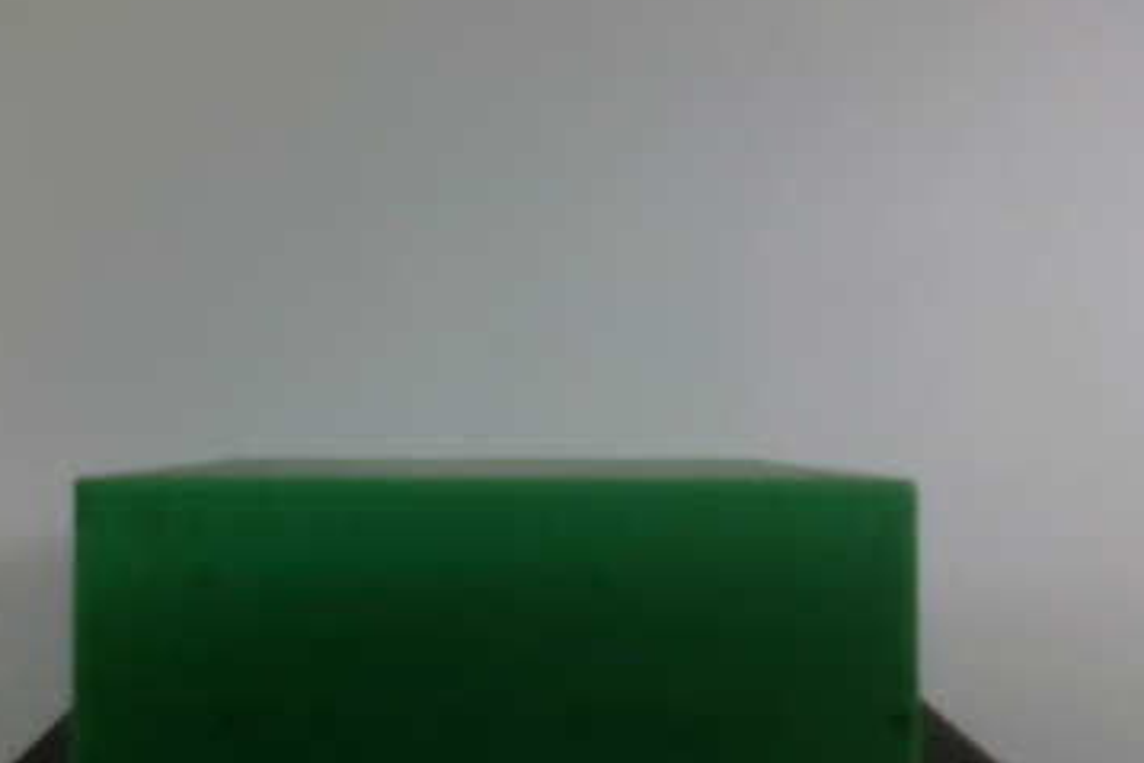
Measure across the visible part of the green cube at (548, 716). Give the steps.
Real span ≈ 5.0 cm
Opposite edges: (75, 716), (921, 716)
Span in the image = 921 - 75 = 846 px
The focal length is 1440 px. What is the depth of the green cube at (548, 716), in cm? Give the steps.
Depth = focal length * real span / span in the image = 1440 * 5.0 / 846 = 8.5 cm
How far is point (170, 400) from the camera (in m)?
0.17
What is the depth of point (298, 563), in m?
0.08
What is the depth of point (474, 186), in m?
0.17
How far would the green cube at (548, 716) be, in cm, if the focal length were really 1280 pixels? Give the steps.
Depth = focal length * real span / span in the image = 1280 * 5.0 / 846 = 7.6 cm
